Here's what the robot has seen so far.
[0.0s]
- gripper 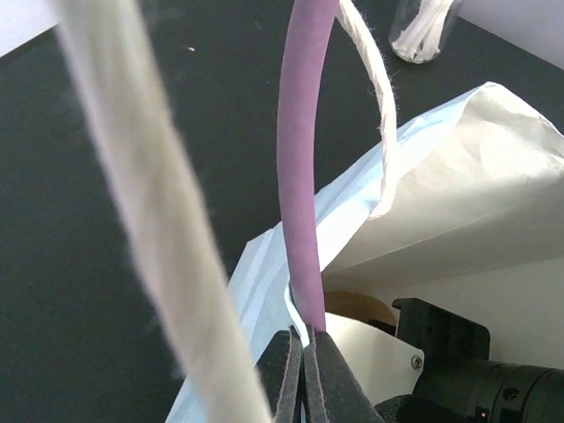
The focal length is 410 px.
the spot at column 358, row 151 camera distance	46.0 cm
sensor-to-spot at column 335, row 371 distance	7.0 cm
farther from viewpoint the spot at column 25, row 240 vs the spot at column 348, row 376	the spot at column 25, row 240
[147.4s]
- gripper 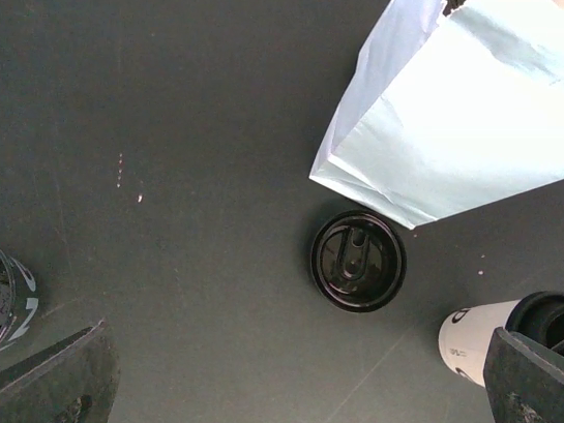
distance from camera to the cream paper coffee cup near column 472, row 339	31.6 cm
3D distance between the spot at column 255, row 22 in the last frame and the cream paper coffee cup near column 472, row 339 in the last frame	35.9 cm
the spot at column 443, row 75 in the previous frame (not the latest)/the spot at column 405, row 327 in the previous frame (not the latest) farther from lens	the spot at column 443, row 75 in the previous frame (not the latest)
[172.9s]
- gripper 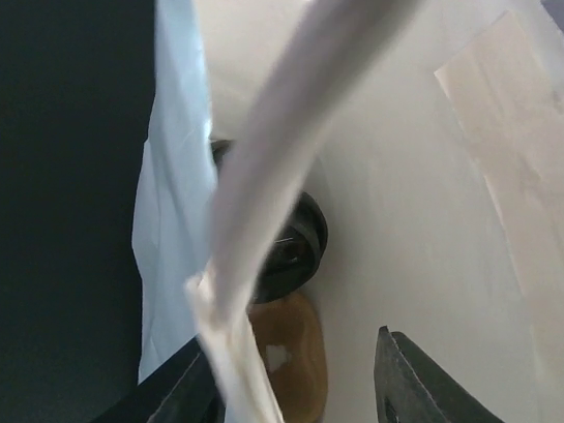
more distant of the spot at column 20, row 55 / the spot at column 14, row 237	the spot at column 20, row 55
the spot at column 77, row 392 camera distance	27.6 cm
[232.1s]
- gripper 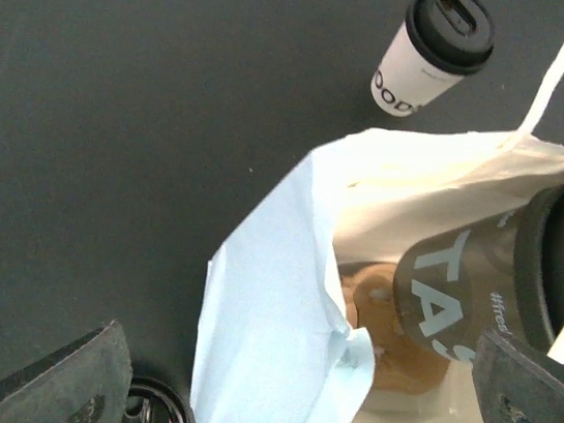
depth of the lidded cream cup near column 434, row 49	34.4 cm
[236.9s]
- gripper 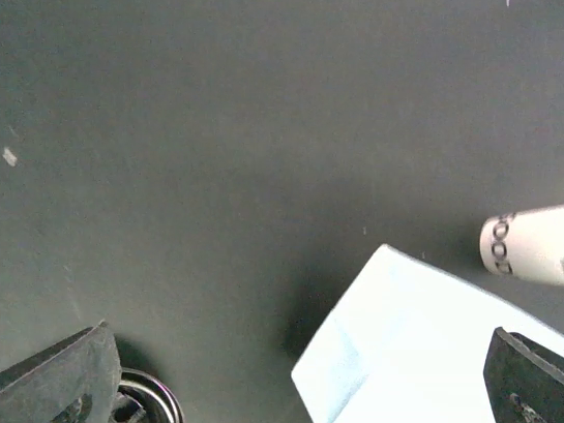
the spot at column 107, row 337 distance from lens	9.4 cm
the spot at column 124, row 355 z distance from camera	24.6 cm
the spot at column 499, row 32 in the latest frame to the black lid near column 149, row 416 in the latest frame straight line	54.6 cm
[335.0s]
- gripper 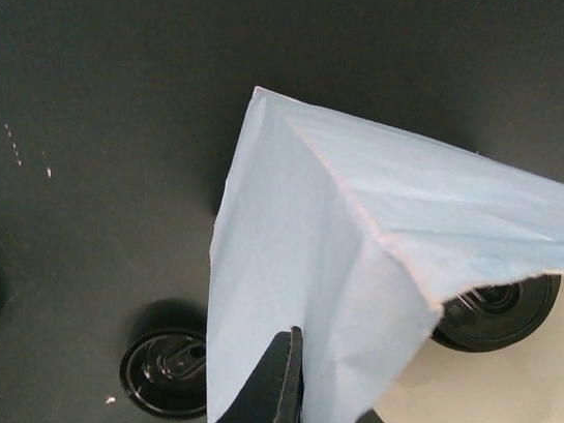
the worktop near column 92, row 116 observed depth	29.9 cm
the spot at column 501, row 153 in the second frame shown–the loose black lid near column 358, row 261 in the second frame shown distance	17.6 cm
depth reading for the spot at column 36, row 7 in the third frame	36.4 cm
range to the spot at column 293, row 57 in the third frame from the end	44.2 cm
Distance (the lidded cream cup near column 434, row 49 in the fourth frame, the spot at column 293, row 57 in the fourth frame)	15.6 cm
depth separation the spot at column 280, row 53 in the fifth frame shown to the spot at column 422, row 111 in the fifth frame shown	8.3 cm
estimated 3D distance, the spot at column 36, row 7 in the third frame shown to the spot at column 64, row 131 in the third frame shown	12.4 cm
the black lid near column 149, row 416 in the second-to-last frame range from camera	23.9 cm
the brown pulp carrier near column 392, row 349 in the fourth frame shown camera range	37.1 cm
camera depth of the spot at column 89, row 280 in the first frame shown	37.7 cm
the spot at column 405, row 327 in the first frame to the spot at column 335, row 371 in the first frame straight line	13.9 cm
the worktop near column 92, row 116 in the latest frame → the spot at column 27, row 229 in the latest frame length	10.1 cm
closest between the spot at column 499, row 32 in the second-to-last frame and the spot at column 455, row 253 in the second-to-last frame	the spot at column 455, row 253 in the second-to-last frame
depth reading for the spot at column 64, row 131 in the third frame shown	33.5 cm
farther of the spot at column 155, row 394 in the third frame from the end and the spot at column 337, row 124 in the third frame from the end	the spot at column 337, row 124 in the third frame from the end
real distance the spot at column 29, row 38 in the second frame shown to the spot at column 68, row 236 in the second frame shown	18.0 cm
